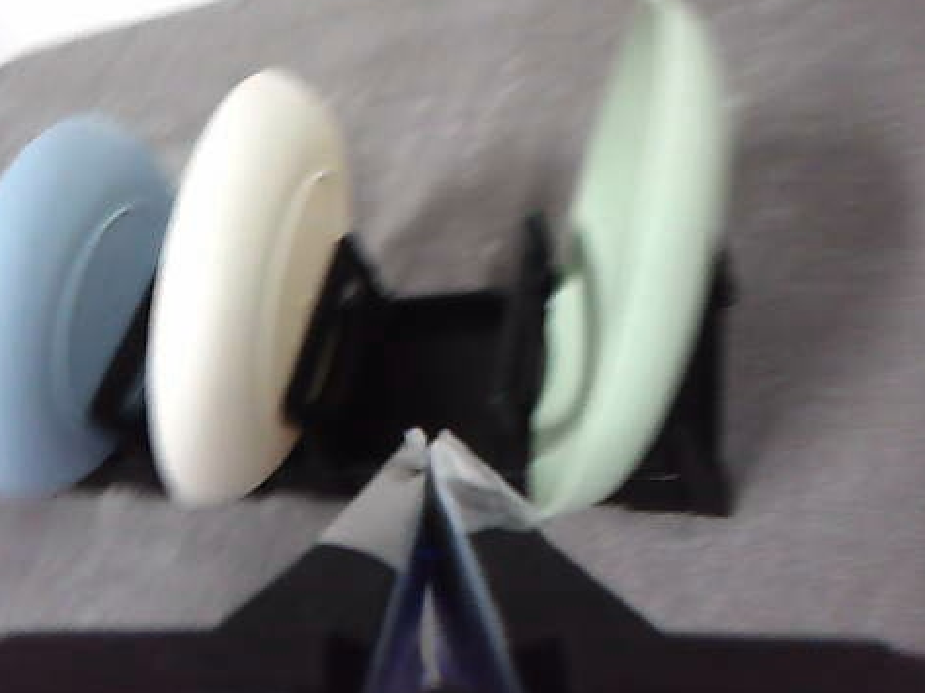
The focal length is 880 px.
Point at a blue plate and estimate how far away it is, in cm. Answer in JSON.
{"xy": [43, 295], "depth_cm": 39.8}
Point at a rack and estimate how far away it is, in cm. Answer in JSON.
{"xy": [443, 352], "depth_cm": 46.7}
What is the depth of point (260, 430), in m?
0.36
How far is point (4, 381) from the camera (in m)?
0.38
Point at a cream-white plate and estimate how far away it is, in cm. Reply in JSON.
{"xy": [242, 278], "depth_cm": 32.3}
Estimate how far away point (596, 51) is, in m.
0.58
